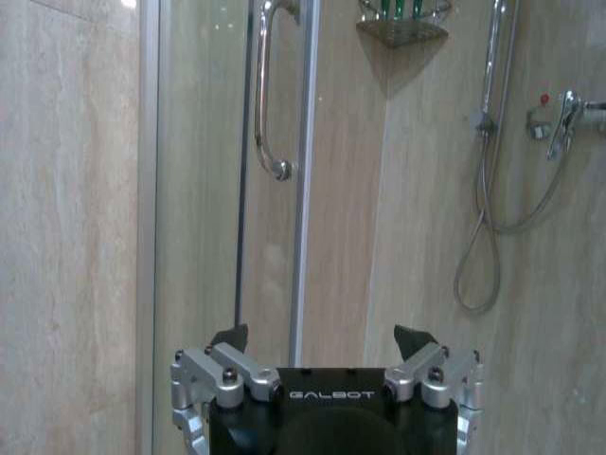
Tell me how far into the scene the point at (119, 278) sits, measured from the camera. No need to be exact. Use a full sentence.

The distance from the camera to the point at (119, 278) comes out to 67 cm.

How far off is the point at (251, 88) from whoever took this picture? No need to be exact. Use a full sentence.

In camera coordinates, the point at (251, 88) has a depth of 38 cm.

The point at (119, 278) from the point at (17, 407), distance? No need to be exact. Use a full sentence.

The distance of the point at (119, 278) from the point at (17, 407) is about 24 cm.

